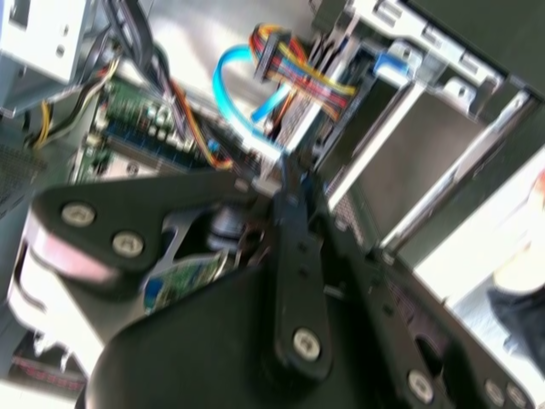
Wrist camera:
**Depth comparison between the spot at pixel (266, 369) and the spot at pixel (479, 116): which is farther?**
spot at pixel (479, 116)

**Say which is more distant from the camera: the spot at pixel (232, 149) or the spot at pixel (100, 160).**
spot at pixel (100, 160)

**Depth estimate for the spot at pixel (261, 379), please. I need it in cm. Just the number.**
6.1

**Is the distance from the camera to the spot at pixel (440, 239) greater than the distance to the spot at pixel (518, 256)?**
Nope

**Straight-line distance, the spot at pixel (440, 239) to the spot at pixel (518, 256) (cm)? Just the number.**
32.8

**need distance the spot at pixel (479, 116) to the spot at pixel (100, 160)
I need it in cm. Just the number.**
32.8

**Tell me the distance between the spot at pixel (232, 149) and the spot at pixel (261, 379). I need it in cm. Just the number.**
22.9

